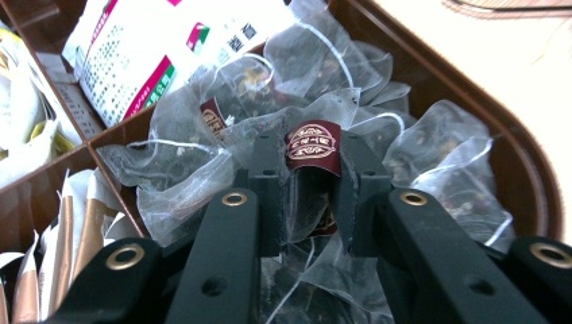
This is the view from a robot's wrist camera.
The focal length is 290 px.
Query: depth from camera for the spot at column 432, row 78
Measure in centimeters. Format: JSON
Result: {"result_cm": 11.9}
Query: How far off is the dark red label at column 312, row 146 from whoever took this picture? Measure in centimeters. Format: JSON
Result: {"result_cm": 9.4}
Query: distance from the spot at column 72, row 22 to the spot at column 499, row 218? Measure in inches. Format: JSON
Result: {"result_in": 9.6}
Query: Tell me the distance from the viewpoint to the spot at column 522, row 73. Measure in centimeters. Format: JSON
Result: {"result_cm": 19.7}
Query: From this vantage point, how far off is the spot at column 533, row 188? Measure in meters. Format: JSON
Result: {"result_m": 0.098}
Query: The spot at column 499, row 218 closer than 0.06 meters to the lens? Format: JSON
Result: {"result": false}
